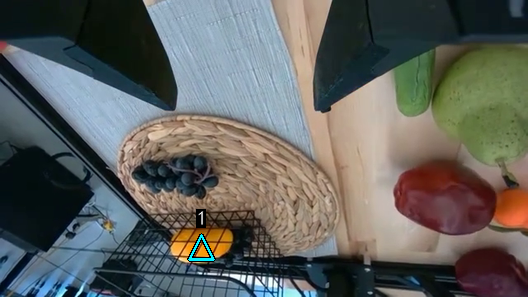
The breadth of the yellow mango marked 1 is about 57 millimeters.
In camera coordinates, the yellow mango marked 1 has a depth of 428 millimeters.
